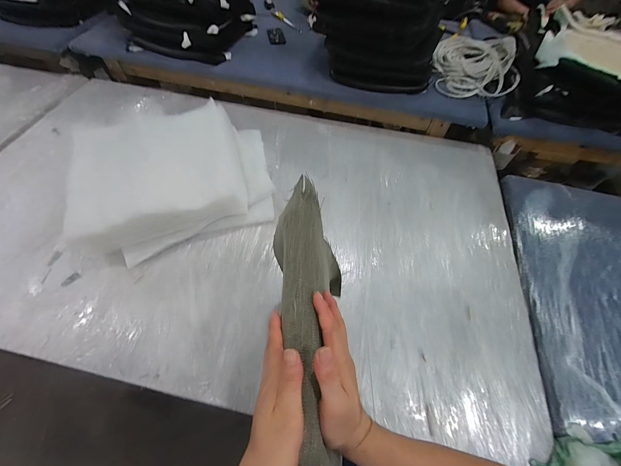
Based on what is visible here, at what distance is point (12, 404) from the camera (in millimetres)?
1139

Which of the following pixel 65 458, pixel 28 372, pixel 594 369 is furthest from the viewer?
pixel 28 372

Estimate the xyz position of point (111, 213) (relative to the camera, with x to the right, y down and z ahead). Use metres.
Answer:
(-0.634, -0.063, 0.836)

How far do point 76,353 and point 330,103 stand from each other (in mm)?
1294

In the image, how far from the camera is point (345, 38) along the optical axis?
107.8cm

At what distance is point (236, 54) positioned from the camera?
1258mm

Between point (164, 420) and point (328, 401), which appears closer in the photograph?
point (328, 401)

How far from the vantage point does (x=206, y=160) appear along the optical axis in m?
0.933

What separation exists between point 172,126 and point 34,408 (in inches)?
52.46

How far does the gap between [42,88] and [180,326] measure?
143.3cm

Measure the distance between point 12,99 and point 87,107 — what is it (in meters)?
0.353

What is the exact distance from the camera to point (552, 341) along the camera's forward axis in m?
0.741

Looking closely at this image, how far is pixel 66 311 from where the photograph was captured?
0.761 meters

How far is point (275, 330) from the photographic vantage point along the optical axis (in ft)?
1.137

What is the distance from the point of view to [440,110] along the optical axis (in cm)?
112.7

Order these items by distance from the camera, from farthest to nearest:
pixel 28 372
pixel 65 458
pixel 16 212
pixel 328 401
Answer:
pixel 28 372 > pixel 65 458 > pixel 16 212 > pixel 328 401

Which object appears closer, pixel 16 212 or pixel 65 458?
pixel 16 212

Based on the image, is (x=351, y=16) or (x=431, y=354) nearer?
(x=431, y=354)

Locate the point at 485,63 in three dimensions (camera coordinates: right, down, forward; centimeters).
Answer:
(80.2, -77.8, 120.8)

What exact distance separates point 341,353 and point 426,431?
20.33 inches

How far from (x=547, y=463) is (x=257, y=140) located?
4.300 feet

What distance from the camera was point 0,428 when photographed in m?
1.092

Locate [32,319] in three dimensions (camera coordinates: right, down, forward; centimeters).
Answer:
(-79.7, 24.7, 75.3)
